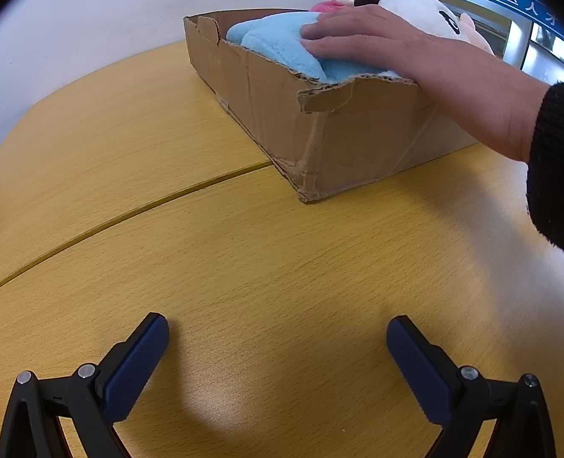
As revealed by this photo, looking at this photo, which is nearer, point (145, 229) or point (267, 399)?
point (267, 399)

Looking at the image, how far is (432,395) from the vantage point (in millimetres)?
63

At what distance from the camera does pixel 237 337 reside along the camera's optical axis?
131 mm

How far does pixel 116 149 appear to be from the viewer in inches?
8.71

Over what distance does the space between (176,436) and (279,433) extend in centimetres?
5.4

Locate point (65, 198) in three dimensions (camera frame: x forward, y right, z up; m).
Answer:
(0.181, -0.203, 0.031)

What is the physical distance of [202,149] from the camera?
0.22 metres

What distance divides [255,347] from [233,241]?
7.0 centimetres

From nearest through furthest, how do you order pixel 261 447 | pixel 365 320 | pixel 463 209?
pixel 261 447 < pixel 365 320 < pixel 463 209

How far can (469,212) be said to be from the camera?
0.643 ft

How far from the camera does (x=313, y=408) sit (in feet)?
0.36

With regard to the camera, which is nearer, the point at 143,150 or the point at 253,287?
the point at 253,287

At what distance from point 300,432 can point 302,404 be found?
1.6 centimetres

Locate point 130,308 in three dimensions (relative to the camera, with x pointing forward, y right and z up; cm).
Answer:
(13.3, -9.2, -4.8)

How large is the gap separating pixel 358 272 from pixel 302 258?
3.7cm

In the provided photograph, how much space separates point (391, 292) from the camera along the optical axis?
0.495ft

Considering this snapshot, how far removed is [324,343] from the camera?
0.13 metres
